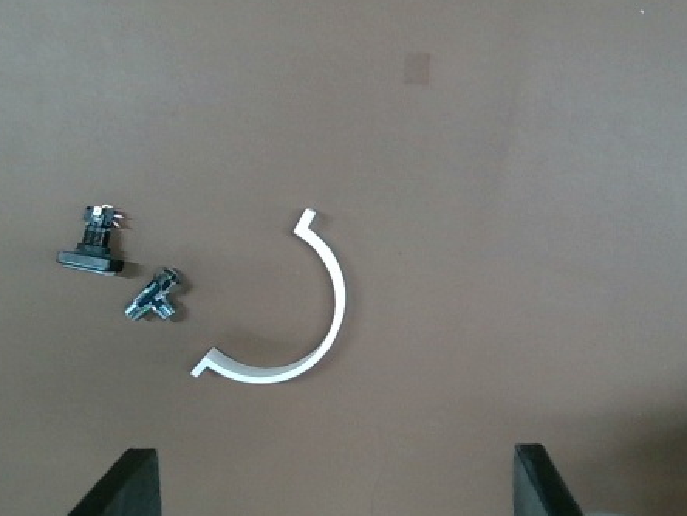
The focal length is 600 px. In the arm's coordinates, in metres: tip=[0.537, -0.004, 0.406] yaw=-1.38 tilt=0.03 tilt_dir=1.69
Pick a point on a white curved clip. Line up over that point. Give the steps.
White curved clip: at (226, 366)
Where the gripper would land: (381, 260)
Offset right in the picture ≈ -0.152 m
Offset up in the picture ≈ -0.099 m
Picture right, in the arm's axes = (cos(yaw), sin(yaw)) = (cos(-1.38), sin(-1.38)) = (0.190, -0.982)
Picture up, in the arm's axes = (-sin(yaw), cos(yaw)) = (0.982, 0.190)
Move = offset right × picture right + offset up × picture up = -0.152 × (0.190, -0.982) + (-0.099) × (0.982, 0.190) = (-0.126, 0.130) m
New position = tip + move = (0.537, -0.004) + (-0.126, 0.130) = (0.411, 0.126) m
Distance to move = √((-0.126)² + 0.130²) = 0.181 m
Lined up before the move (within 0.02 m)? 0.181 ≥ 0.02, so no
